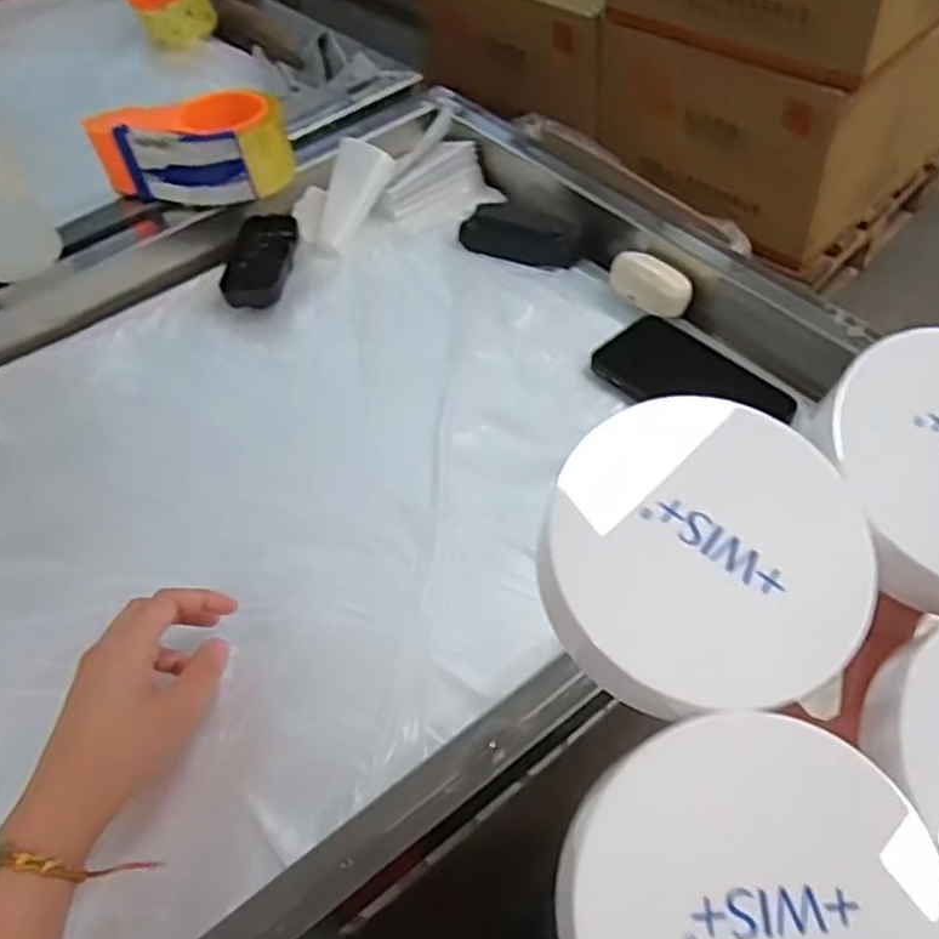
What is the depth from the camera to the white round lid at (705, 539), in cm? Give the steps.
Edge pixels: (536, 563), (877, 563)
Actual size across the view ≈ 8.2 cm
Size in the image = 877 - 536 = 341 px
Focal length ≈ 790 px
Depth = focal length × actual size / size in the image = 790 × 8.2 / 341 = 19.0 cm
